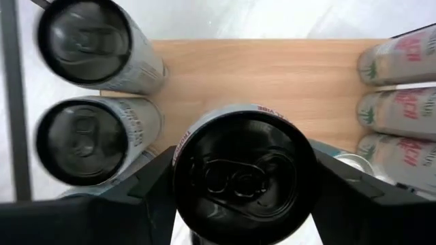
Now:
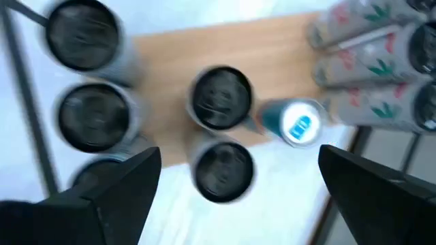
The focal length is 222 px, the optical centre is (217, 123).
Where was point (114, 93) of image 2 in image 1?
[111, 117]
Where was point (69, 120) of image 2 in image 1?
[52, 141]
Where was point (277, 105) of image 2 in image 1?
hidden
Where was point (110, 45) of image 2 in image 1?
[119, 55]
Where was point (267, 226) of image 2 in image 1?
out of view
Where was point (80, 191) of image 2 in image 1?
on the gripper
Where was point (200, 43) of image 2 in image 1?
[232, 58]
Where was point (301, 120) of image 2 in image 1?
hidden
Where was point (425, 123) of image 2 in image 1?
out of view
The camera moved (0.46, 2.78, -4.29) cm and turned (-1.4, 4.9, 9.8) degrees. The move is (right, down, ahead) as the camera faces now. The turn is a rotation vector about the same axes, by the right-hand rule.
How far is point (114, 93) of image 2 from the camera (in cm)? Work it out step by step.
Same point in image 1: (111, 117)
Lens distortion: small
With the camera's turn undone = (111, 117) rotated by (1.4, -4.9, -9.8) degrees = (87, 132)
Disparity in y = 132 − 93 = 39 px
Pixels from centre = 132 − 123 = 9 px
Depth = (focal length × move down − pixels from centre × move ahead) / disparity = (222 × 2.78 − 9 × (-4.29)) / 39 = (617.16 − (-38.61)) / 39 = 655.77 / 39 = 16.8 cm
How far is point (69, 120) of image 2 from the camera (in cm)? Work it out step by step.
Same point in image 1: (52, 141)
Lens distortion: small
With the camera's turn undone = (52, 141) rotated by (1.4, -4.9, -9.8) degrees = (27, 168)
Disparity in y = 168 − 120 = 48 px
Pixels from centre = 168 − 123 = 45 px
Depth = (focal length × move down − pixels from centre × move ahead) / disparity = (222 × 2.78 − 45 × (-4.29)) / 48 = (617.16 − (-193.05)) / 48 = 810.21 / 48 = 16.9 cm
